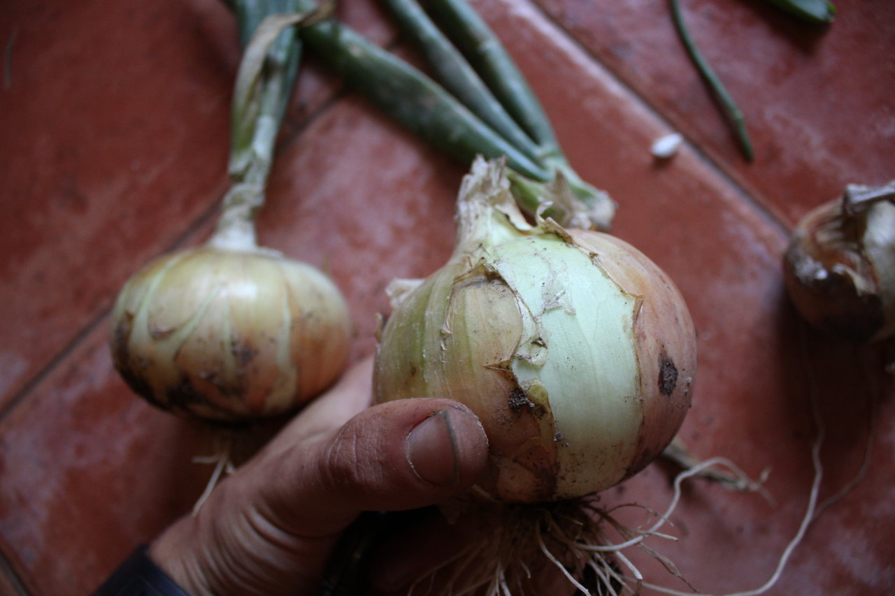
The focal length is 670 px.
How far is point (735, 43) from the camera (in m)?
0.373
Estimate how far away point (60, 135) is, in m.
0.397
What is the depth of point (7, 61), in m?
0.408
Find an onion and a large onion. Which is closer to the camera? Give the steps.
Onion: at (235, 282), depth ≈ 28.5 cm
Large onion: at (543, 346), depth ≈ 19.8 cm
Compare the depths: 19.8 < 28.5
Closer: large onion
